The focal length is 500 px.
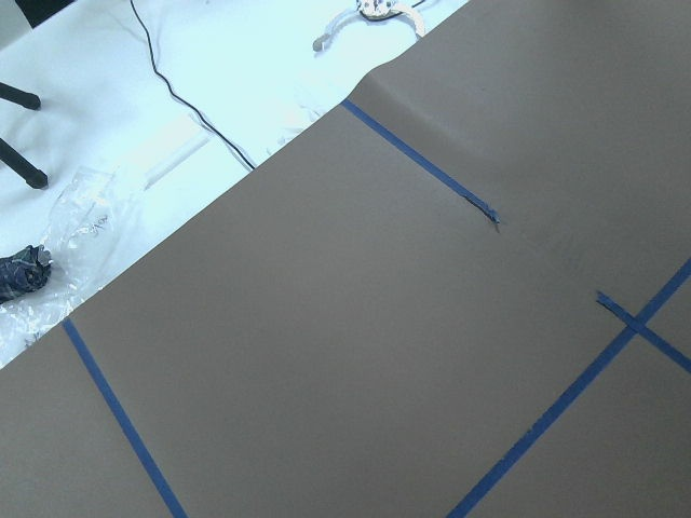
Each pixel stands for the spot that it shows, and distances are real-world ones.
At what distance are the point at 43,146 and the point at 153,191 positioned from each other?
24.4cm

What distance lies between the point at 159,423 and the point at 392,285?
25.8 centimetres

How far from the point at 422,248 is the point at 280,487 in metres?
0.259

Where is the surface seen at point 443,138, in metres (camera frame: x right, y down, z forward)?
(0.110, -0.139, 0.567)

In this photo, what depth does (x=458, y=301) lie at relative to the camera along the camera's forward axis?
1.575ft

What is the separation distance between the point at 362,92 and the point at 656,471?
1.605ft

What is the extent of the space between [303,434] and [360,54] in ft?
1.981

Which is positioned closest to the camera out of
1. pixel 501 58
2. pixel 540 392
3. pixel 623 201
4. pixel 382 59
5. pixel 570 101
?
pixel 540 392

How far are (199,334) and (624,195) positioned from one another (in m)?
0.449

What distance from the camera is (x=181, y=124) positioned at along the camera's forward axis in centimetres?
80.4

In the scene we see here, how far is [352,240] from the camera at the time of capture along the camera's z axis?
52.8 cm

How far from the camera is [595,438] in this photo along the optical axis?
1.344 ft

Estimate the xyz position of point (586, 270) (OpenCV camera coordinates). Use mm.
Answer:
(227, 8, 474)

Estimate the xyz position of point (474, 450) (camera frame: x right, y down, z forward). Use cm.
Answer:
(10.8, 15.8, 42.0)

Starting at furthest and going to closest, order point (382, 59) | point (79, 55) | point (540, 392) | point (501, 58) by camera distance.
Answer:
point (79, 55)
point (382, 59)
point (501, 58)
point (540, 392)

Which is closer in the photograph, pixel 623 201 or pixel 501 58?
pixel 623 201

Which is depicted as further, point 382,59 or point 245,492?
point 382,59

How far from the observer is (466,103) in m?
0.584

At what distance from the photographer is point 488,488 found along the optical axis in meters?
0.405

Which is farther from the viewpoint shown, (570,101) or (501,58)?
(501,58)

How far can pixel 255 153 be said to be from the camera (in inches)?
29.60

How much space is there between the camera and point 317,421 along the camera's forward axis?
45.2 centimetres

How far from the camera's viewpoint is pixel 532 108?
566 millimetres
